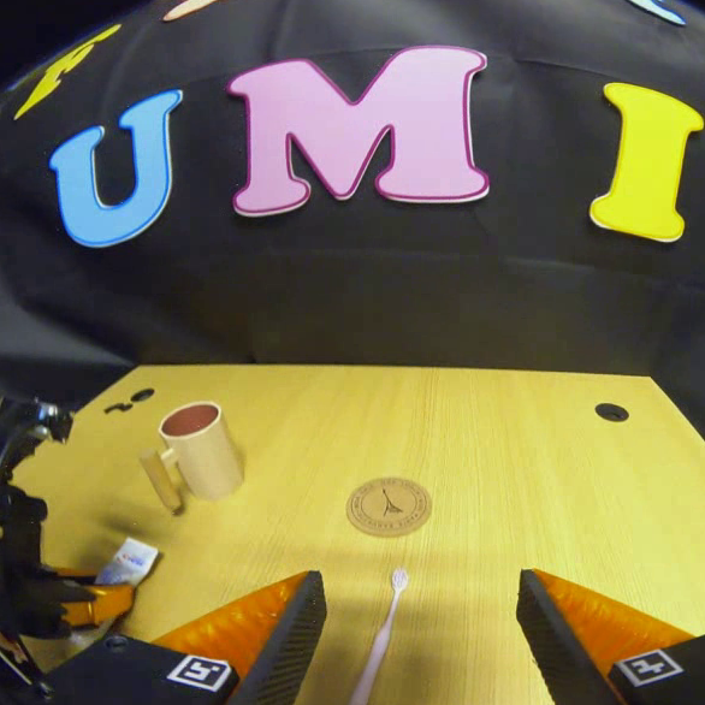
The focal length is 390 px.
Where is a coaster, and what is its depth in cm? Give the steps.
Position in the image: (389, 505)
Edge pixels: (347, 507), (431, 507)
Size in pixels = 431 − 347 = 84 px
Physical size ≈ 8.9 cm
Distance from the camera = focal length × physical size ÷ size in pixels = 390 × 8.9 ÷ 84 = 41.3 cm
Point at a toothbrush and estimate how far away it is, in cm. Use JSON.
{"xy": [375, 652], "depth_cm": 24.4}
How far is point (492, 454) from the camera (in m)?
0.47
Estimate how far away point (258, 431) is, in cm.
51.9
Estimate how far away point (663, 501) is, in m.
0.36
